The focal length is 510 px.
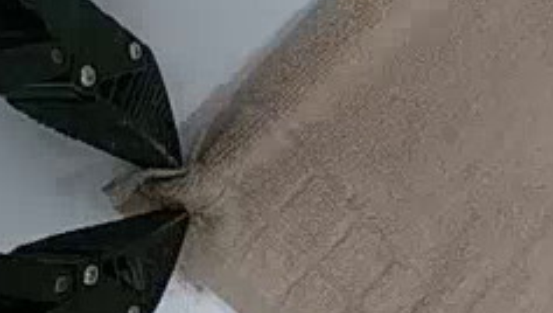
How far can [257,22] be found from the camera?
0.205 meters

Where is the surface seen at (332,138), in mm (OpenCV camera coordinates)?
(24, -7, 214)

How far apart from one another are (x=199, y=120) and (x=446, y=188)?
0.118 metres

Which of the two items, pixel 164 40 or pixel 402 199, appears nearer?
pixel 164 40

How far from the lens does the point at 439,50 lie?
0.220 metres

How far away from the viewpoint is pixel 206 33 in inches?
7.89

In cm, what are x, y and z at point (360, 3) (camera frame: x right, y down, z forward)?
(3.5, -6.3, 20.8)

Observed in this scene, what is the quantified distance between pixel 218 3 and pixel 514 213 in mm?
176

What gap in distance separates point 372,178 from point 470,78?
0.217 feet

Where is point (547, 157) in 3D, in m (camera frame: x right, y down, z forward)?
(0.141, 0.000, 0.246)

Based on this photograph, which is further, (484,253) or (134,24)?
(484,253)

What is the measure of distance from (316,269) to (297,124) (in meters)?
0.066

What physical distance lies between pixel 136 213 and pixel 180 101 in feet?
0.150

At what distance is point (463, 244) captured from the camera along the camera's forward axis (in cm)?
24.3

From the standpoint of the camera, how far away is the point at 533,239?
0.254 meters

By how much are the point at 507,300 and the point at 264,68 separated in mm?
178

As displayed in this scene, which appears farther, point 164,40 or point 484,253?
point 484,253

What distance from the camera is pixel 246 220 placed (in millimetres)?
212

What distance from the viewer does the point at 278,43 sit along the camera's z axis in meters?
0.208

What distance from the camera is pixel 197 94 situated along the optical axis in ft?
0.670

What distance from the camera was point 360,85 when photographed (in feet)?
0.697
